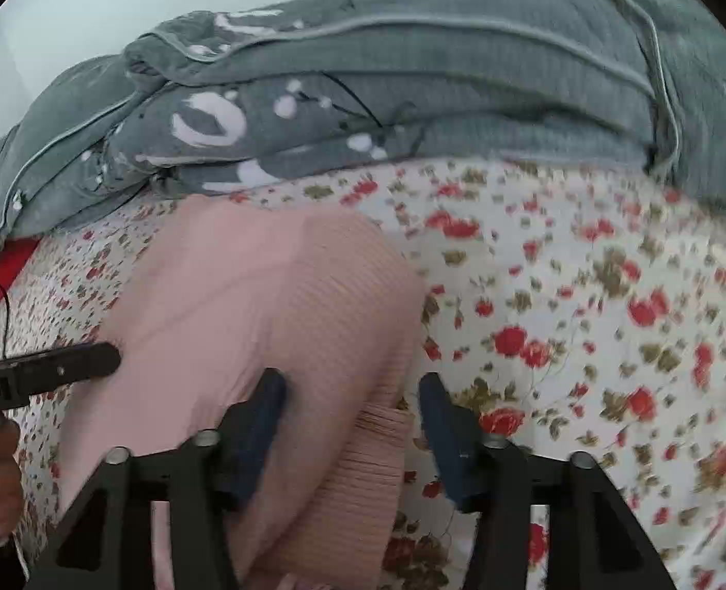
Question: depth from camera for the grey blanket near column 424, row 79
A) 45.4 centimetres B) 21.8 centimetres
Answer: B) 21.8 centimetres

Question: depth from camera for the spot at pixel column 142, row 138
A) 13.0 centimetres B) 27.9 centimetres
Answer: B) 27.9 centimetres

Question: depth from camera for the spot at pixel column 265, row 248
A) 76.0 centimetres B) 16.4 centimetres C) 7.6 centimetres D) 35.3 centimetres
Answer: B) 16.4 centimetres

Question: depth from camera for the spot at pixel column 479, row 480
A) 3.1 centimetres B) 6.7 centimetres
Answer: B) 6.7 centimetres

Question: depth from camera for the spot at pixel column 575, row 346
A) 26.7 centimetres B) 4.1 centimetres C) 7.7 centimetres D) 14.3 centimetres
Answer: D) 14.3 centimetres

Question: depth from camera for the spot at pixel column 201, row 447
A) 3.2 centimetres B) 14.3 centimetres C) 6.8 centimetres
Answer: C) 6.8 centimetres

